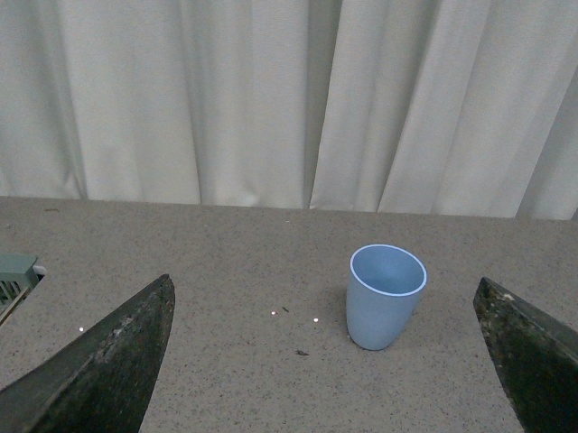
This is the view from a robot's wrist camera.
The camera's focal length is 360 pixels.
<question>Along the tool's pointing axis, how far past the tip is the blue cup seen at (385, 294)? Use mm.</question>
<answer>179 mm forward.</answer>
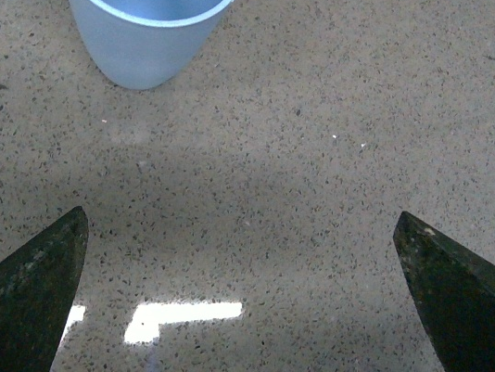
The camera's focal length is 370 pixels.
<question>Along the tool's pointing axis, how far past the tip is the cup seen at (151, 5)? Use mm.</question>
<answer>172 mm forward.</answer>
